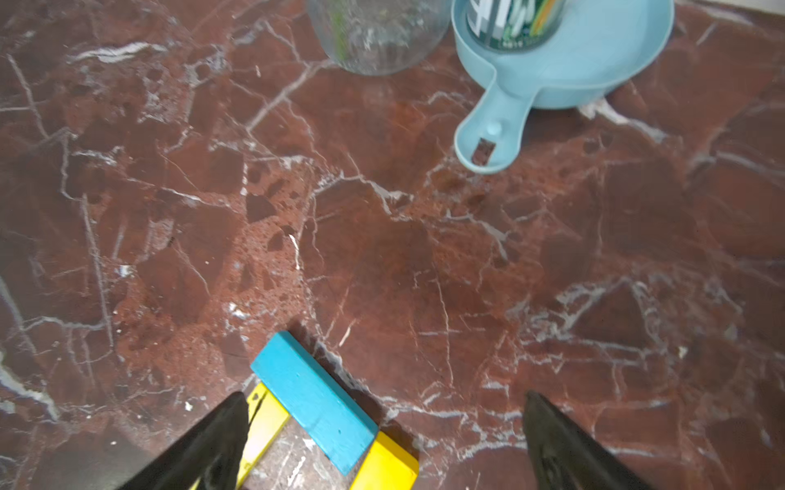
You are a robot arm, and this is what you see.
Query: Tell me how long the blue block near (309,393) is, end to end. Use cm. Just the number.
Result: 8.9
Query: Between the side yellow block near (391,466) and the blue block near (309,393), how far is it, in cm? Just the number.
Result: 6.4
